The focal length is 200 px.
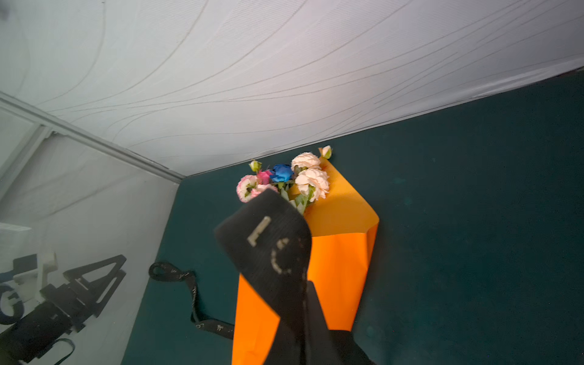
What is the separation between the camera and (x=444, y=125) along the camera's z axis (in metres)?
0.414

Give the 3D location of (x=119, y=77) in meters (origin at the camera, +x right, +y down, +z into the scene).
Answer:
(-0.382, -0.201, 0.434)

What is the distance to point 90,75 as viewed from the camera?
17.10 inches

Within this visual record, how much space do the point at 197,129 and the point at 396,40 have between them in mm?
513

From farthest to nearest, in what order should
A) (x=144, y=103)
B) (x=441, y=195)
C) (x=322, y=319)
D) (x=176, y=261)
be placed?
1. (x=176, y=261)
2. (x=144, y=103)
3. (x=441, y=195)
4. (x=322, y=319)

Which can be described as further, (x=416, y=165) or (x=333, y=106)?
(x=333, y=106)

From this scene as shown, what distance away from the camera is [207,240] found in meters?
0.633

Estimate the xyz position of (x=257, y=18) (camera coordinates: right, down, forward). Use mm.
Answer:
(-65, -232, 317)

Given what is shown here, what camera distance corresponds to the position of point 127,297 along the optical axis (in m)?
0.680

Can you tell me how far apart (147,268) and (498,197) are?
1000mm

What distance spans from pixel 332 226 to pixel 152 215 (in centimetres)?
71.2

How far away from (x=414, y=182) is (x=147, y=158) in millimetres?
873

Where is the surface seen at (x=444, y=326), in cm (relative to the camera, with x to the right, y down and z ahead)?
(21.3, 20.3, 29.9)

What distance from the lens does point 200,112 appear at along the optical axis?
51.2cm

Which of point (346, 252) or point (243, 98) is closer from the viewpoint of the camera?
point (346, 252)

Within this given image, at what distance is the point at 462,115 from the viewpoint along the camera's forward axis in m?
0.403

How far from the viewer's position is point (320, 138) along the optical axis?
0.575m

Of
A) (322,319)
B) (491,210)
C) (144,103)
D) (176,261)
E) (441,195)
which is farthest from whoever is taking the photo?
(176,261)

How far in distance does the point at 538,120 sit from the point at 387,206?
27.3 centimetres

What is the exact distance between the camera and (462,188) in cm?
35.6

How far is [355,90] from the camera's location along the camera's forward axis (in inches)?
16.67

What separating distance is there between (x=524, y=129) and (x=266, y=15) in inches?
18.15

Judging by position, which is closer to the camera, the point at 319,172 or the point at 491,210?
the point at 491,210
